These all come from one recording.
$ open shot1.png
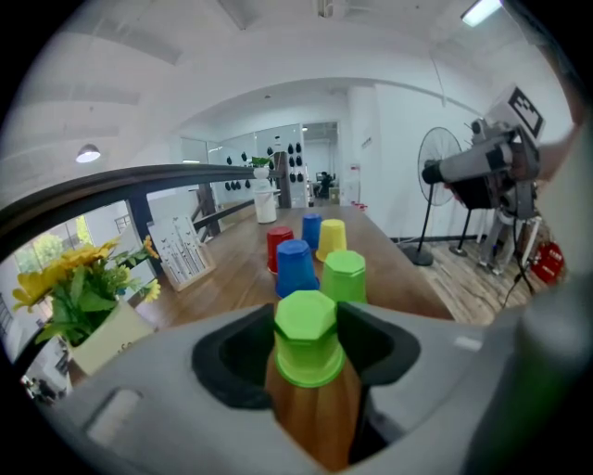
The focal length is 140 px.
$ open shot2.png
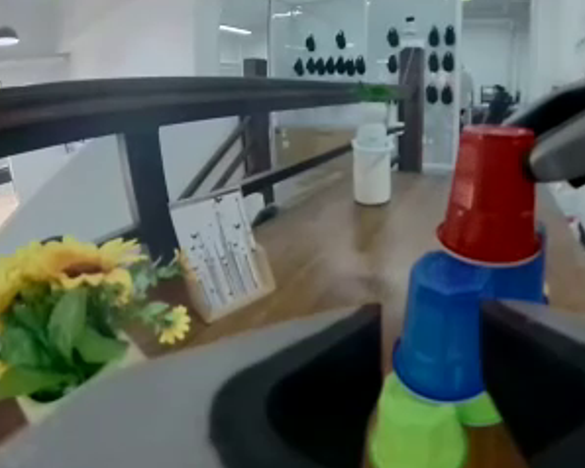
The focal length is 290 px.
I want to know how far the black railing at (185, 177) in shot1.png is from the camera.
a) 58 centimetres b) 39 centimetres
b
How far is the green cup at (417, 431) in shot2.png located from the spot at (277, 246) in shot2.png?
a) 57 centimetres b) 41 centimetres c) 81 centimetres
b
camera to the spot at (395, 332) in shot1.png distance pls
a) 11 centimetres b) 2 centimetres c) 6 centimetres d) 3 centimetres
c
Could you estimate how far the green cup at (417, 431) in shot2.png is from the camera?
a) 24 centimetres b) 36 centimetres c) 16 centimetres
c
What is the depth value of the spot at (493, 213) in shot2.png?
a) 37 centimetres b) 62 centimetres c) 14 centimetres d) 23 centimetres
c
